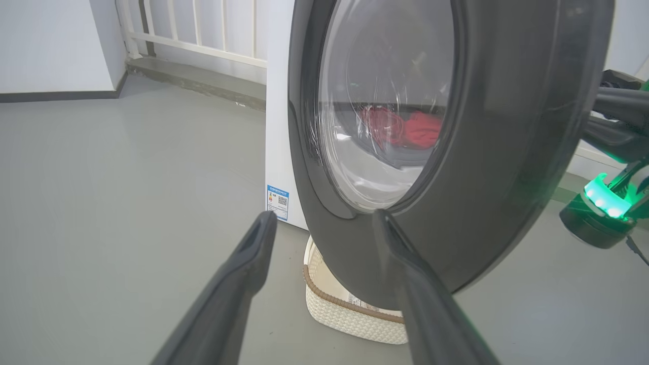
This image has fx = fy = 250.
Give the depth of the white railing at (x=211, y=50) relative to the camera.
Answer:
137 cm
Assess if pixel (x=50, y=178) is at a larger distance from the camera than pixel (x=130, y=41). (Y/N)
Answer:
N
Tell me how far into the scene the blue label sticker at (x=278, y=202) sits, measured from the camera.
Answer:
71 cm
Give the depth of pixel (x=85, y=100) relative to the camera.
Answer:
126 cm
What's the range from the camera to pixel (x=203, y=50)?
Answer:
138 cm
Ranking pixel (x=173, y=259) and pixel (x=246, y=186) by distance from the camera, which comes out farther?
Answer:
Pixel (x=246, y=186)
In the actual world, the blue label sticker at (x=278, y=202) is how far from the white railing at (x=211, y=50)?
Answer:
118 cm
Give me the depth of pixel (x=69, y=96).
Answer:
122 cm
